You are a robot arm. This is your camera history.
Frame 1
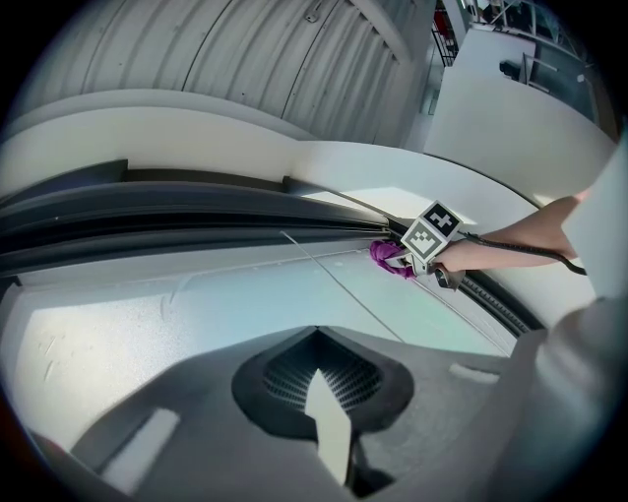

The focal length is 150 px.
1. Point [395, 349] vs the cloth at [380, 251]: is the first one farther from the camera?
no
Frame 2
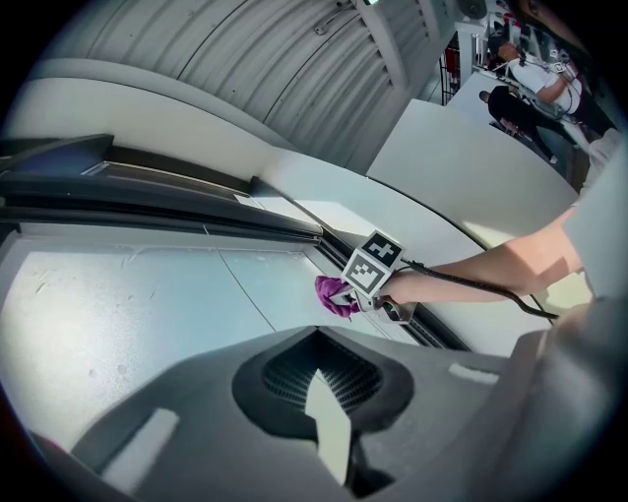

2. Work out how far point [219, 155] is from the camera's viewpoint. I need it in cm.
72.7 cm
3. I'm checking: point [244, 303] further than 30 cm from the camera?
no
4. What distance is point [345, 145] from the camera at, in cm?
165.6 cm
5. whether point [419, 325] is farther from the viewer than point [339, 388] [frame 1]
yes
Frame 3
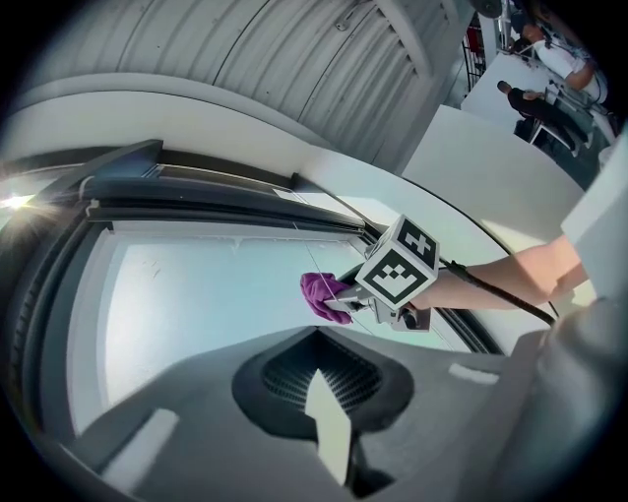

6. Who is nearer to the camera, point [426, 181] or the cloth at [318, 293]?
the cloth at [318, 293]
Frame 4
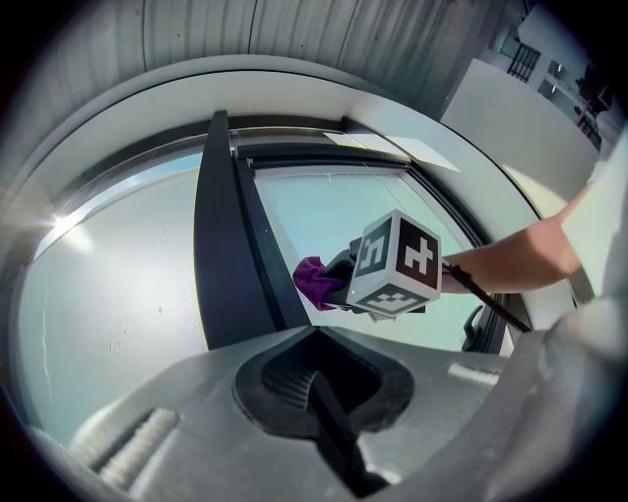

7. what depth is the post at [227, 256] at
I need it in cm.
17.8 cm
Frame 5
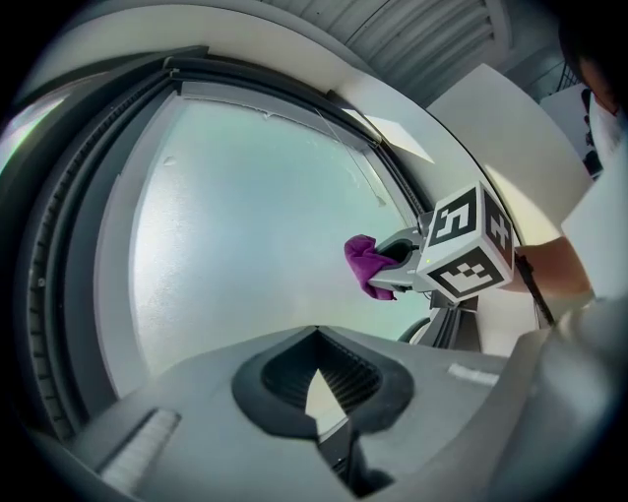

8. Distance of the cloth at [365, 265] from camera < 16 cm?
no
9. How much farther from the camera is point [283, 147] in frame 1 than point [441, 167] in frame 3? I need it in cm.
36.7 cm
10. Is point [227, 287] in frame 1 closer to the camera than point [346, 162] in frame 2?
yes
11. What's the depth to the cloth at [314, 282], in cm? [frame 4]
24.7 cm
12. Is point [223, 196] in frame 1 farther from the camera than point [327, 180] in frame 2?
no
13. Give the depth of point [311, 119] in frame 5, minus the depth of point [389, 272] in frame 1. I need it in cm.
6.5 cm
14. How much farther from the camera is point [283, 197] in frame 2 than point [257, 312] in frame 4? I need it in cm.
59.6 cm
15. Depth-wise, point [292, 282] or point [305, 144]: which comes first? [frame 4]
point [292, 282]
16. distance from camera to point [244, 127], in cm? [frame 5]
28.4 cm
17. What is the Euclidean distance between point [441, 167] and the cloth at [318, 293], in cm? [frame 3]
68.6 cm
